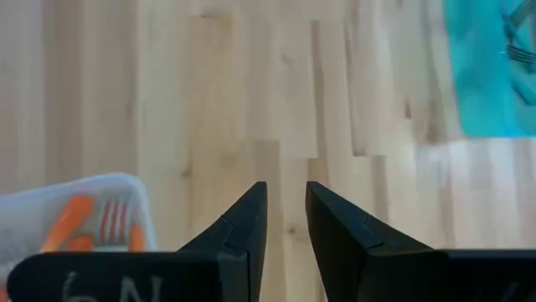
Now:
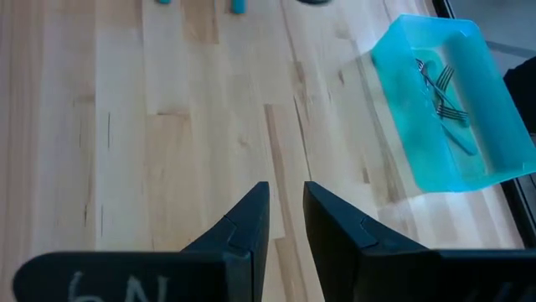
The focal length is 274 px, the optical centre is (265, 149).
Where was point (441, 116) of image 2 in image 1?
[507, 57]
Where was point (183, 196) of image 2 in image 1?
[222, 106]
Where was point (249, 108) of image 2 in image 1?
[295, 22]
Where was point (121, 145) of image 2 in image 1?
[162, 46]
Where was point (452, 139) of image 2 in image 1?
[512, 85]
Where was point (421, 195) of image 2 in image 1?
[464, 140]
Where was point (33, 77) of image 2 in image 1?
out of view
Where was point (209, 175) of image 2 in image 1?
[249, 88]
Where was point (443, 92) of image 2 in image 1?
[515, 29]
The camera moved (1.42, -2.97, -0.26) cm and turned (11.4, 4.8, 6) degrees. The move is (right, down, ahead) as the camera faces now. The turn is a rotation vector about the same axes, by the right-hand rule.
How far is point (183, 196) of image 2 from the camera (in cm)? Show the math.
Match in image 1: (222, 106)
Lens distortion: small
Corrected for the turn = (222, 106) rotated by (-11.4, -4.8, -6) degrees = (197, 167)
Disparity in y = 167 - 196 = -29 px
Pixels from centre = 167 - 149 = 18 px
Depth = (focal length × move down - pixels from centre × move ahead) / disparity = (274 × (-2.97) - 18 × (-0.26)) / (-29) = (-813.78 - (-4.68)) / (-29) = -809.1 / (-29) = 27.9 cm
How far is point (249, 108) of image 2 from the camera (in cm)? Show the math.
Match in image 1: (295, 22)
Lens distortion: small
Corrected for the turn = (295, 22) rotated by (-11.4, -4.8, -6) degrees = (261, 83)
Disparity in y = 83 - 108 = -25 px
Pixels from centre = 83 - 149 = -66 px
Depth = (focal length × move down - pixels from centre × move ahead) / disparity = (274 × (-2.97) - (-66) × (-0.26)) / (-25) = (-813.78 - 17.16) / (-25) = -830.94 / (-25) = 33.2 cm
